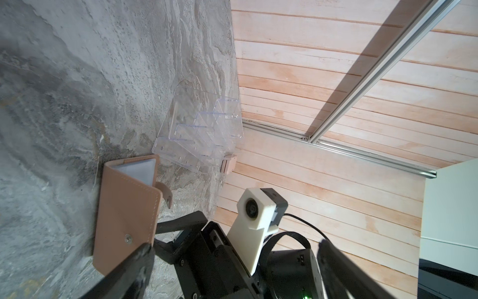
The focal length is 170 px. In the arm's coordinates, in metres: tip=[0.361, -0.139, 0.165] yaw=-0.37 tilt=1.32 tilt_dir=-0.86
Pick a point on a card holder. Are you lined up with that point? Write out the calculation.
Card holder: at (126, 215)
Spot straight below the gripper: (35, 179)
Gap right in the image ≈ 0.004 m
Gap up in the image ≈ -0.053 m
Image right, in the arm's axes = (cos(yaw), sin(yaw)) = (cos(-0.37), sin(-0.37)) = (0.932, -0.362)
Image up, in the arm's axes = (-sin(yaw), cos(yaw)) = (0.362, 0.932)
Move = gap right · image right + gap up · image up = 0.004 · (0.932, -0.362) + (-0.053) · (0.362, 0.932) = (-0.015, -0.051) m
New position = tip + move = (0.361, -0.139) + (-0.015, -0.051) = (0.346, -0.190) m
Length of the move = √((-0.015)² + (-0.051)²) = 0.053 m
Lined up (within 0.02 m)? 0.053 ≥ 0.02, so no
